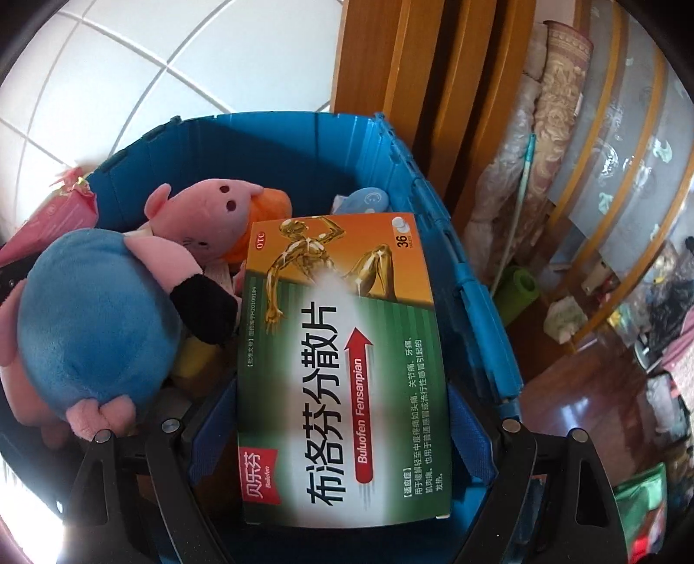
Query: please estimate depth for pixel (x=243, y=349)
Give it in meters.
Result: 0.098
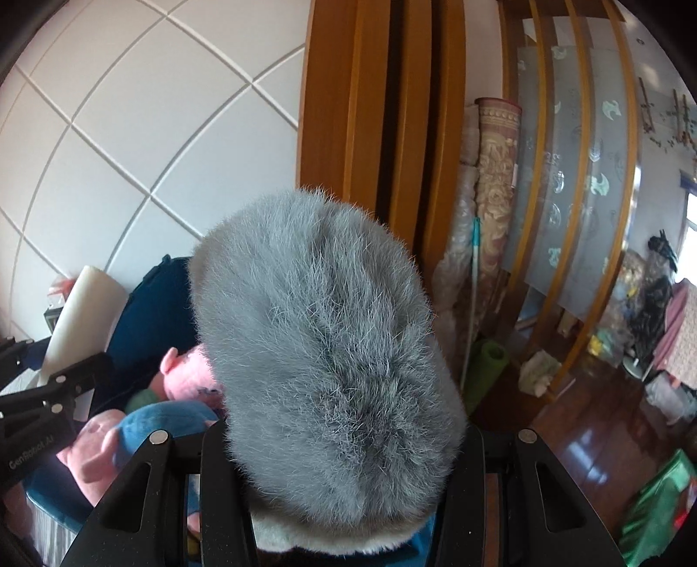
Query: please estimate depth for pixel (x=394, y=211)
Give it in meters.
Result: 0.710
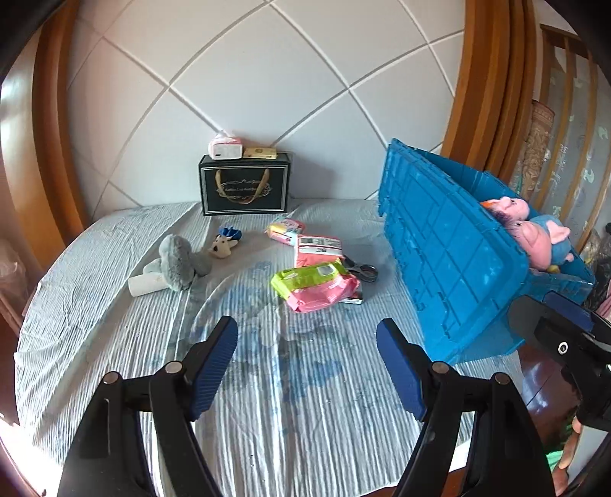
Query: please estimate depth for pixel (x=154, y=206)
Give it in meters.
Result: 0.723
